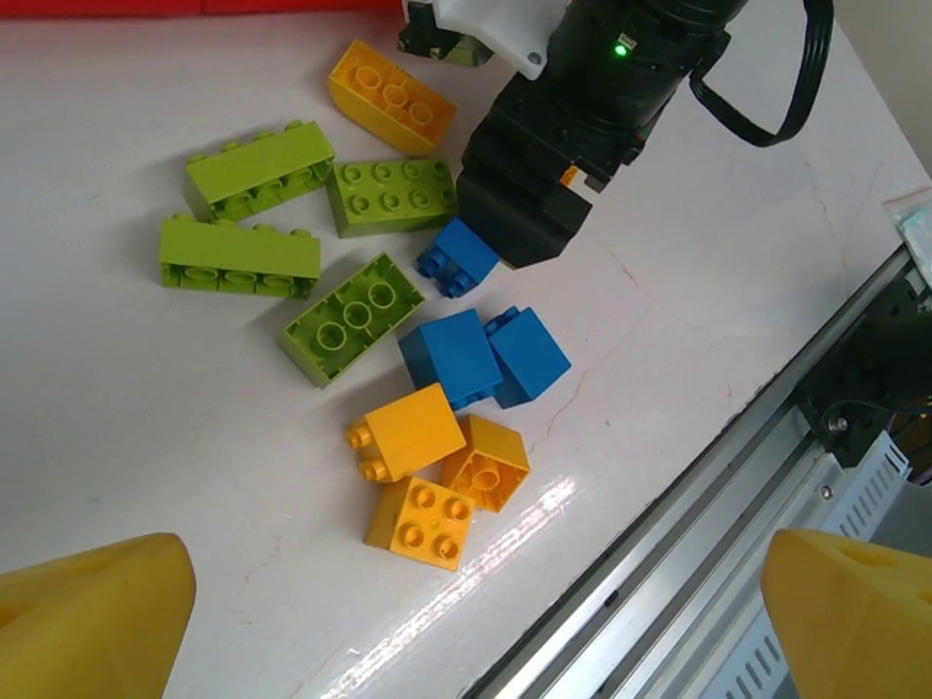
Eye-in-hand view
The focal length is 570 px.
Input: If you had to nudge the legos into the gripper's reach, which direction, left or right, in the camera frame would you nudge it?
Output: right
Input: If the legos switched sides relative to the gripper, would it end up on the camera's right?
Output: yes
